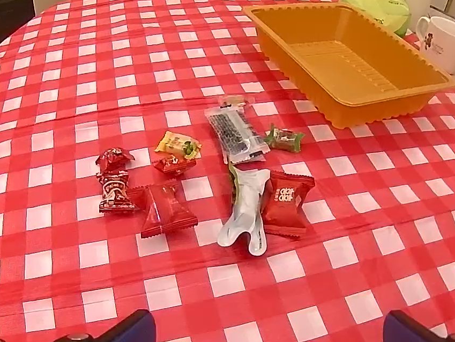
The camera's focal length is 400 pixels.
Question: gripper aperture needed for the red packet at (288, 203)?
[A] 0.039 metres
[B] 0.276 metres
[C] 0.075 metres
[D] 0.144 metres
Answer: [A] 0.039 metres

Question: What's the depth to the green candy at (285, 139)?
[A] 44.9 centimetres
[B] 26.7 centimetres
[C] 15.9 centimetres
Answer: [A] 44.9 centimetres

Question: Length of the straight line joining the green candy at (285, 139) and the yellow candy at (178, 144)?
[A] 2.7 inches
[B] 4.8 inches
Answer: [B] 4.8 inches

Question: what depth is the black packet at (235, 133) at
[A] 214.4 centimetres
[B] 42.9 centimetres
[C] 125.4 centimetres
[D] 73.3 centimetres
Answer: [B] 42.9 centimetres

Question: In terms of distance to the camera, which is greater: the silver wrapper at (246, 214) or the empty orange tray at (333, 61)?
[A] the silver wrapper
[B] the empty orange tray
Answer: [B] the empty orange tray

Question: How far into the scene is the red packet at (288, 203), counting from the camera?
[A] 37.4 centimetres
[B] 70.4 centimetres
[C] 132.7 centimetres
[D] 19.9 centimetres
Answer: [A] 37.4 centimetres

